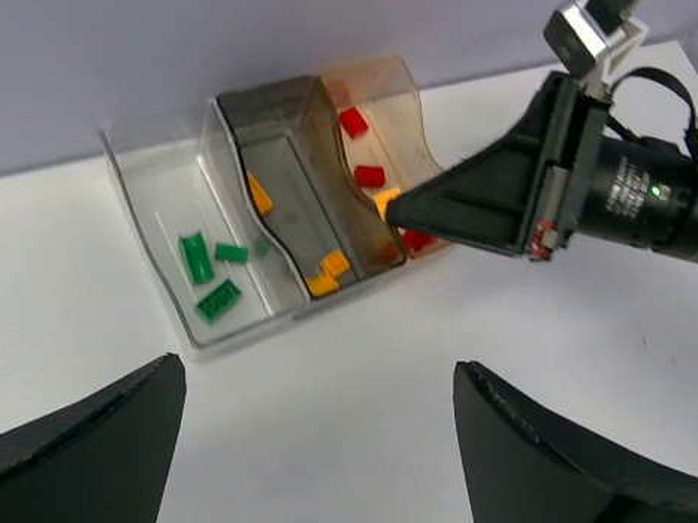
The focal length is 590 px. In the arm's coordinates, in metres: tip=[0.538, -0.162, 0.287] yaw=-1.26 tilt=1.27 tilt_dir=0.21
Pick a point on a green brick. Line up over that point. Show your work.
Green brick: at (220, 299)
Where the gripper would land: (206, 463)
Error right in the picture ≈ -0.002 m
Error up in the picture ≈ 0.112 m
Picture right, in the arm's axes = (cos(yaw), sin(yaw)) = (cos(-1.26), sin(-1.26)) = (0.306, -0.952)
Picture up, in the arm's axes = (-sin(yaw), cos(yaw)) = (0.952, 0.306)
Move = error right · picture right + error up · picture up = -0.002 · (0.306, -0.952) + 0.112 · (0.952, 0.306) = (0.106, 0.036) m
Target = tip + move = (0.538, -0.162) + (0.106, 0.036) = (0.644, -0.126) m
Distance to move = √(0.106² + 0.036²) = 0.112 m
Lined up before moving (within 0.02 m)? 0.112 ≥ 0.02, so no
